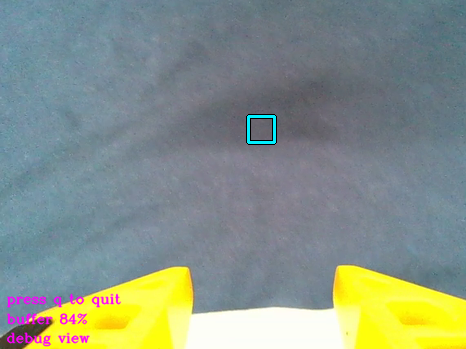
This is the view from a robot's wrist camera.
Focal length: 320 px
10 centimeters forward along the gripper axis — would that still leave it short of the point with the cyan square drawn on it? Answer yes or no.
no

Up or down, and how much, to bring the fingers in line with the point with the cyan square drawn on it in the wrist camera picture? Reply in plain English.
Go 2.3 centimeters up.

